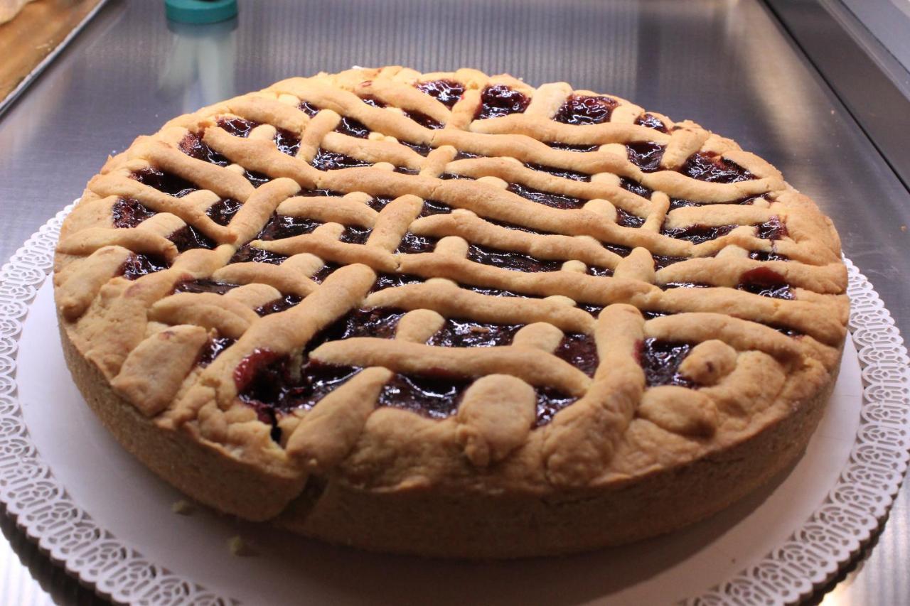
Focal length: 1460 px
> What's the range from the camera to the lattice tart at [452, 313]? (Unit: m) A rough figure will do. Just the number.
0.51
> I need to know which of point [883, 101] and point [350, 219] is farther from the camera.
point [883, 101]
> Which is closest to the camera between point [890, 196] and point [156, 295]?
point [156, 295]
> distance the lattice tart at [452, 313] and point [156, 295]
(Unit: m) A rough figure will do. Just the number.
0.10
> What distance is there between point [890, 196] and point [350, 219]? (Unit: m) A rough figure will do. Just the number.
0.30
